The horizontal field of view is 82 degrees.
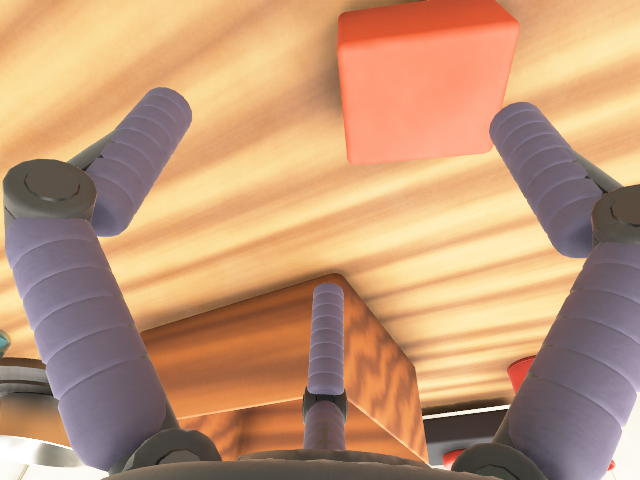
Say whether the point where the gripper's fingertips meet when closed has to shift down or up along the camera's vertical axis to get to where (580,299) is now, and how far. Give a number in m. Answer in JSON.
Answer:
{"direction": "down", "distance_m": 0.027}

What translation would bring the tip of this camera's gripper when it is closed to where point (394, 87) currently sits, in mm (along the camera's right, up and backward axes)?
(22, 38, -4)

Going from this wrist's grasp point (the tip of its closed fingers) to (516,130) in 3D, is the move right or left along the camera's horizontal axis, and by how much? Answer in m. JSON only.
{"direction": "right", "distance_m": 0.045}

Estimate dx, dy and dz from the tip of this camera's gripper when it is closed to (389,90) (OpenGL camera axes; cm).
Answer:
(2.0, 3.7, -0.4)

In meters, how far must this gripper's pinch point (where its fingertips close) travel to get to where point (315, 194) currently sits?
0.09

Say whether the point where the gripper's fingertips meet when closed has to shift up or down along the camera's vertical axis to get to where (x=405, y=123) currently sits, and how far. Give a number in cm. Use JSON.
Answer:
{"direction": "up", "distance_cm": 2.8}

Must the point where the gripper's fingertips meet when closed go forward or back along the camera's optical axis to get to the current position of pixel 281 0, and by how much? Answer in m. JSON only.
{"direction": "forward", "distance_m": 0.020}

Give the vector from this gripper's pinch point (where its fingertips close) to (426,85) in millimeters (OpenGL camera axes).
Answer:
(33, 38, -3)

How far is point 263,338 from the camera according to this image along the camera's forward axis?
0.866 feet

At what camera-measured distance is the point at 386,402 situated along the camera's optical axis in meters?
0.27

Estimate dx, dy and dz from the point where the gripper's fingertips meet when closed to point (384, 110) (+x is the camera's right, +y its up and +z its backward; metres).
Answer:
(0.019, 0.032, -0.010)

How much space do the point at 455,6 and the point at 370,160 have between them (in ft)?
0.21

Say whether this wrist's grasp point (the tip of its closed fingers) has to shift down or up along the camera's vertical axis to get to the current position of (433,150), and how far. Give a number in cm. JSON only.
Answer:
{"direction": "up", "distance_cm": 2.0}

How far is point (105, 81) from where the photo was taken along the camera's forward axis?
0.577 ft

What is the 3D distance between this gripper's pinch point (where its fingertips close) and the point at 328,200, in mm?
96

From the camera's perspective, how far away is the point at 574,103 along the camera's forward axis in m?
0.17

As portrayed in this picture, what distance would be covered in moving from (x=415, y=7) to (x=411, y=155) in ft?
0.18

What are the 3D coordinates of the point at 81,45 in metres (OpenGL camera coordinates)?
(-0.107, 0.087, -0.164)

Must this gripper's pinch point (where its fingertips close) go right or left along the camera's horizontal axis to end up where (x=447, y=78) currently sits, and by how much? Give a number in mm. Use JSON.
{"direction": "right", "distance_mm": 40}

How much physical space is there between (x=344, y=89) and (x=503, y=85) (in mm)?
57
